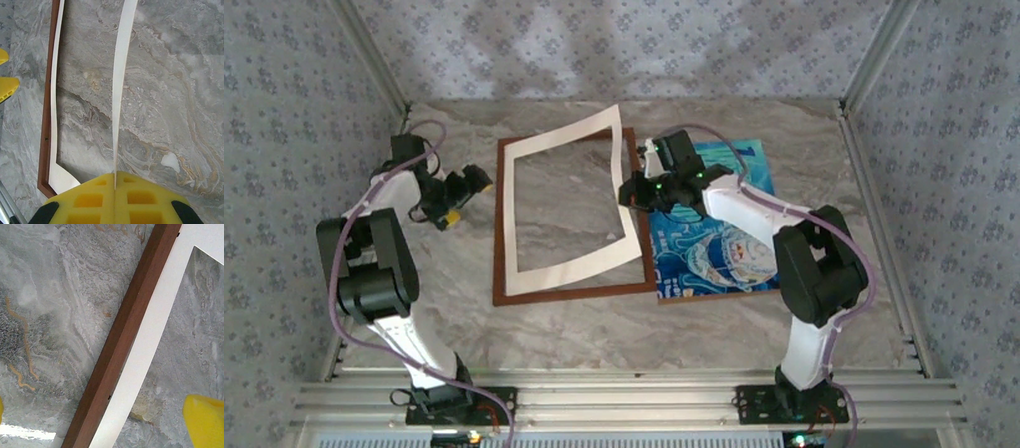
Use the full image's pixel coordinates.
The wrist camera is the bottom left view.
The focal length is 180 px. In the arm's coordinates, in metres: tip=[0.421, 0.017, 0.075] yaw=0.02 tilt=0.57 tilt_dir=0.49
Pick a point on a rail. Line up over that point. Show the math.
Rail: at (125, 341)
Spot straight below the gripper: (55, 368)
Offset right in the picture ≈ 0.056 m
Offset up in the picture ≈ 0.018 m
Picture right, in the arm's axes = (cos(yaw), sin(yaw)) = (cos(0.02), sin(0.02)) = (1.000, 0.020)
Picture up, in the arm's axes = (-sin(yaw), cos(yaw)) = (-0.020, 1.000)
Move = offset right × picture right + offset up × picture up = 0.056 × (1.000, 0.020) + 0.018 × (-0.020, 1.000) = (0.056, 0.019) m
Target = tip + move = (0.421, 0.017) + (0.056, 0.019) = (0.477, 0.036) m
Distance to move = √(0.056² + 0.019²) = 0.059 m
Lined up already (within 0.02 m)? 0.059 ≥ 0.02, so no
